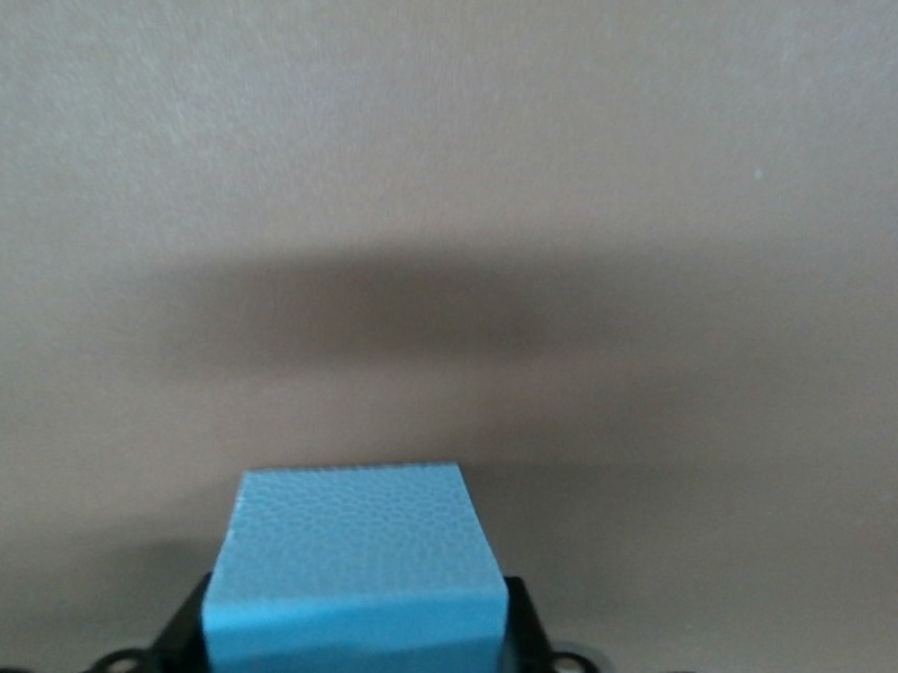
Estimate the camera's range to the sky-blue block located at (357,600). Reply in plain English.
The depth is 12.1 cm.
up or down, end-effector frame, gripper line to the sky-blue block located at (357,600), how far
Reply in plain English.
You need 2.0 cm up.
